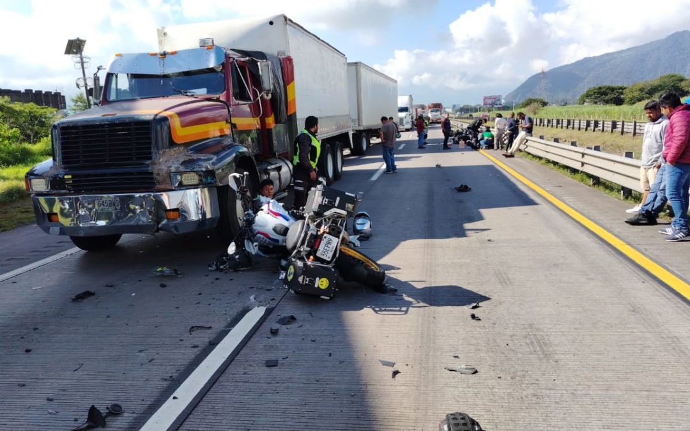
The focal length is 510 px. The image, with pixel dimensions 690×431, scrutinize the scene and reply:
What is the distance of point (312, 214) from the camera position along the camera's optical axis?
509cm

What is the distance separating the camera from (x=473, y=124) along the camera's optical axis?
2603 cm

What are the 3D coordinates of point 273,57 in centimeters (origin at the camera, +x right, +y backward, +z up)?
(-145, -1038, 318)

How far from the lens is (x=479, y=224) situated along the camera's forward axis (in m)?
8.26

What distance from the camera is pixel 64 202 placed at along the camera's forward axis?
6.13 m

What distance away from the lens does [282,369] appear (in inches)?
144

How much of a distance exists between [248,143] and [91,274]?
3256 millimetres

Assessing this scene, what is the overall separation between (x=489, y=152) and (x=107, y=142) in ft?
59.5

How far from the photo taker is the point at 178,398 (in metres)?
3.30

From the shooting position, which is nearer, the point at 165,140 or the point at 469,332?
the point at 469,332

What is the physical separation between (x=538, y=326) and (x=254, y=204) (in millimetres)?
3755

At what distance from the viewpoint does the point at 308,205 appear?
5.20 m

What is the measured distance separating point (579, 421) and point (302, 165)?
6.56 metres

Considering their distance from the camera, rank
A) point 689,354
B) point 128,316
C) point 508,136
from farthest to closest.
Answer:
point 508,136 → point 128,316 → point 689,354

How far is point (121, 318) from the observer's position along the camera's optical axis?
4781 mm

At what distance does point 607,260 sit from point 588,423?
3511 mm

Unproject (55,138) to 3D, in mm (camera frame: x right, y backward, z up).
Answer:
(-3539, -6305, 939)

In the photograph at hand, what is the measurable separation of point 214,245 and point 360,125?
15694mm

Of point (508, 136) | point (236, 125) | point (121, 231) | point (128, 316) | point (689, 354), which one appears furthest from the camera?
point (508, 136)

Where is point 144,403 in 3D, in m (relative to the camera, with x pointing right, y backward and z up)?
(-1.28, -3.28, -1.20)

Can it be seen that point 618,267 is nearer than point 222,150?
Yes

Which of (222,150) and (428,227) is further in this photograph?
(428,227)

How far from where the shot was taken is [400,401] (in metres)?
3.18
